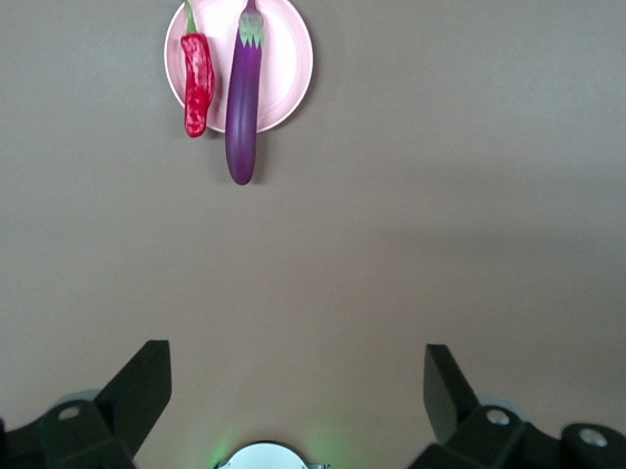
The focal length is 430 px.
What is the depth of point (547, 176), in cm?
62.8
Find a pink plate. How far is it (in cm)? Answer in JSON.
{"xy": [218, 1], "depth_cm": 57.2}
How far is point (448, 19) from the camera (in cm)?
58.6
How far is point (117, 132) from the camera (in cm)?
61.8
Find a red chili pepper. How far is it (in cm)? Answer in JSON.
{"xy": [194, 42], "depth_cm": 55.2}
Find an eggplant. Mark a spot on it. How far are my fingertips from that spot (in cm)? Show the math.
Where the fingertips would meet: at (298, 369), depth ≈ 16.4 cm
Eggplant: at (244, 87), depth ≈ 55.4 cm
Forward = object depth - fingertip depth = 55.4 - 16.4 = 39.0 cm
Right of the fingertips ≈ -9.4 cm
Down from the fingertips ≈ -21.5 cm
Distance = √(forward² + right² + down²) = √(39.0² + (-9.4)² + (-21.5)²) = 45.5 cm
